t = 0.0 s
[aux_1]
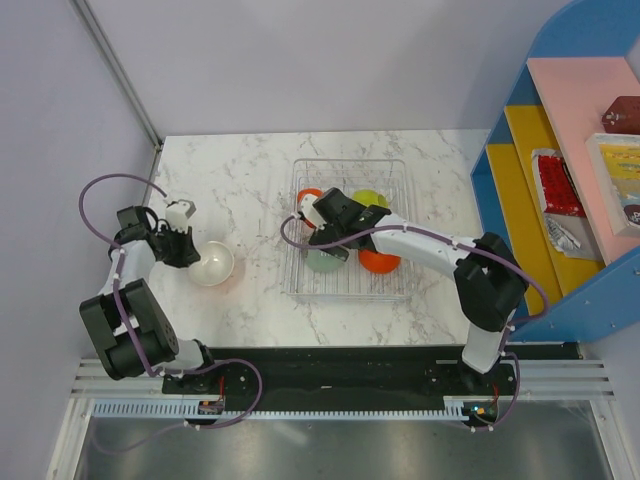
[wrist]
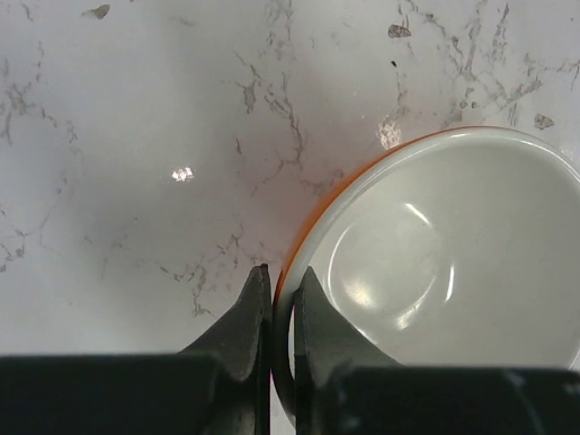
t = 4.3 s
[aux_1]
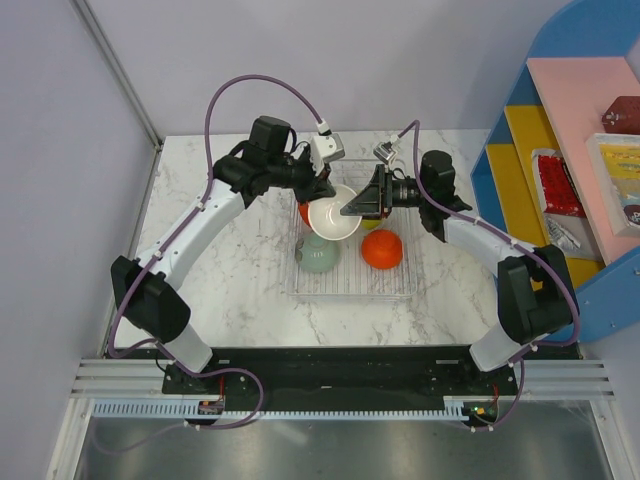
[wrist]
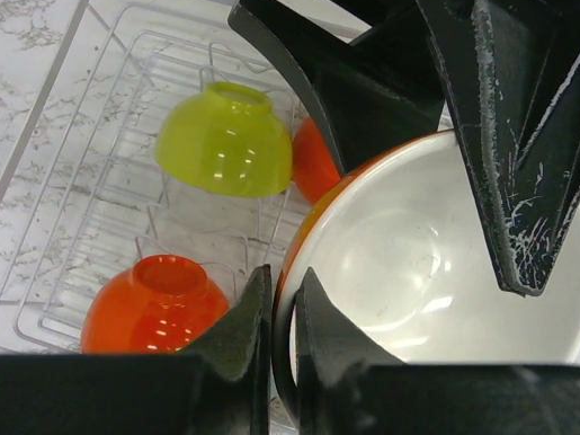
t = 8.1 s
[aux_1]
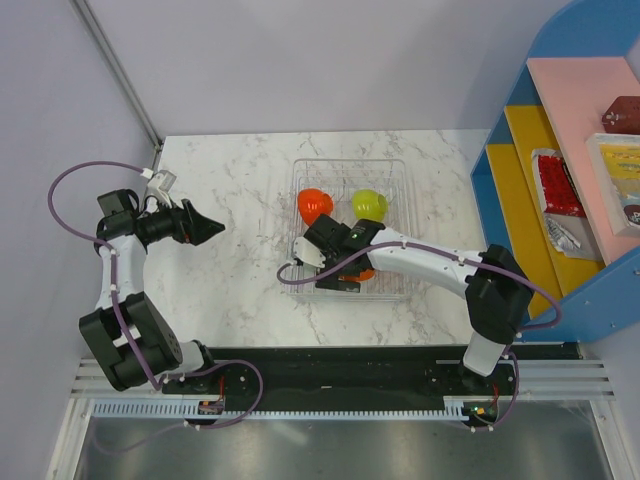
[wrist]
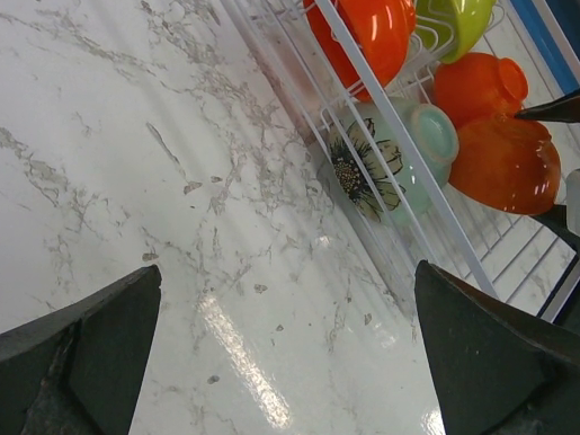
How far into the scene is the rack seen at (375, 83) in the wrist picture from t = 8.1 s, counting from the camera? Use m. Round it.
around 0.29 meters

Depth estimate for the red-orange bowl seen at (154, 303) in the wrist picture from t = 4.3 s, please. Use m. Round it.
around 0.29 meters

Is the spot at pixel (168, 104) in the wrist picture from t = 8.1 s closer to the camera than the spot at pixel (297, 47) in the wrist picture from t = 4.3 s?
nope

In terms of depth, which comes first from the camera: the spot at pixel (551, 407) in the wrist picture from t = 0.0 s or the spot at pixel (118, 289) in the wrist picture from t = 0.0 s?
the spot at pixel (551, 407) in the wrist picture from t = 0.0 s

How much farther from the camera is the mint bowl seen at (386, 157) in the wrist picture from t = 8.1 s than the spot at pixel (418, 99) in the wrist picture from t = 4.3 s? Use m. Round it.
0.16 meters

